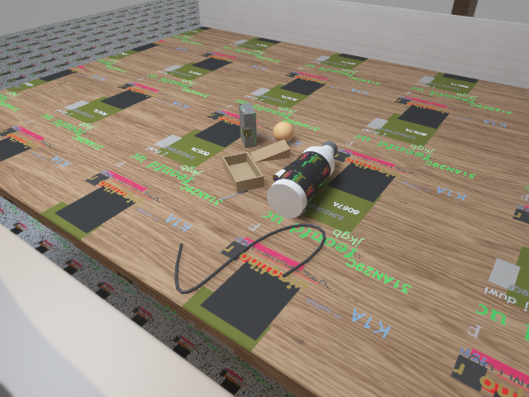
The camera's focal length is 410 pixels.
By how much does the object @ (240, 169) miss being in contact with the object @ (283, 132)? 0.09 metres
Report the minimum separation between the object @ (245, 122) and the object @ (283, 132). 0.04 metres
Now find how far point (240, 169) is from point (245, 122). 0.10 metres
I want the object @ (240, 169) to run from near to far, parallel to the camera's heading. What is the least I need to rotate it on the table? 20°
